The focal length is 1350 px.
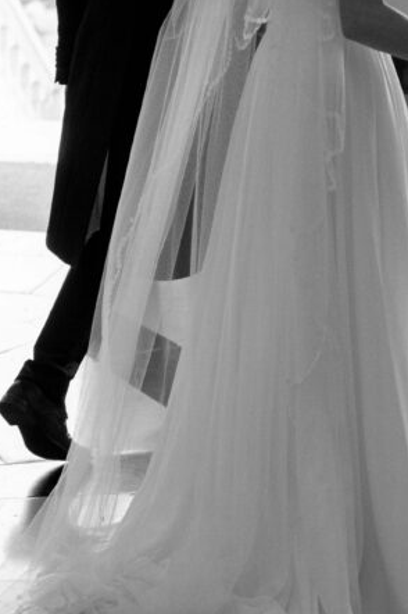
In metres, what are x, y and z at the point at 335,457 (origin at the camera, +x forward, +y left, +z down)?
(2.48, -0.24, 0.27)

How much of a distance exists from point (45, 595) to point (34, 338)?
6.08 ft

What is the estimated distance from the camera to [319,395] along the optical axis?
248 centimetres

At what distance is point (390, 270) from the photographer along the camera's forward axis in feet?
8.34

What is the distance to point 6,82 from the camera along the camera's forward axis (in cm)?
947

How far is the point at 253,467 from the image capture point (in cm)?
250

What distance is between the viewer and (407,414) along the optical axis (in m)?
2.57

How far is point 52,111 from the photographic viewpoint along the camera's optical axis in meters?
12.1

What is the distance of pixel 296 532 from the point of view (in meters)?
2.50

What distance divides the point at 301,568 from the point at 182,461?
12.0 inches

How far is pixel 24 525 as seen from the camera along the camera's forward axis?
3125 mm

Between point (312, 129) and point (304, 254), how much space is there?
0.23 m

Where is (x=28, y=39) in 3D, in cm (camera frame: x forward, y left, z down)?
(999, 130, -198)

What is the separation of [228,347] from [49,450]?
0.97m

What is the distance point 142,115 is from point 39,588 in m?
0.93

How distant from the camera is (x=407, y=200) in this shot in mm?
2579

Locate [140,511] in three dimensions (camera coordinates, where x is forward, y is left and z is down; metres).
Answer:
(2.67, 0.12, 0.39)

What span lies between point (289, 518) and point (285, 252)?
0.49 metres
